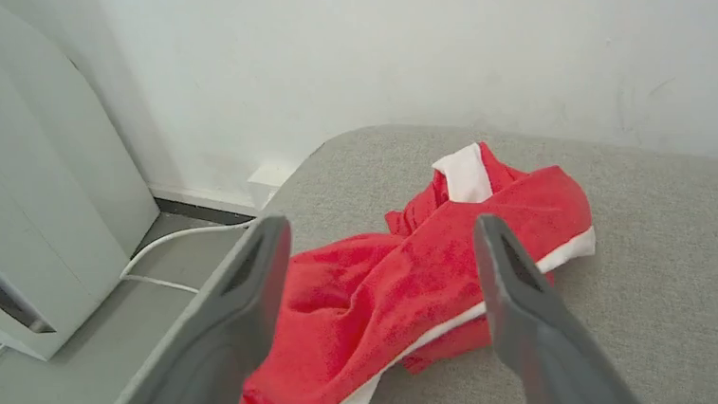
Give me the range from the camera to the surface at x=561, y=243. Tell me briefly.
Looks like 23.5 centimetres.
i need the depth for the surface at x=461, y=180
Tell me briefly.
Roughly 29.2 centimetres.
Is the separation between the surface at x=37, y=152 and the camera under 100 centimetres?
Yes.
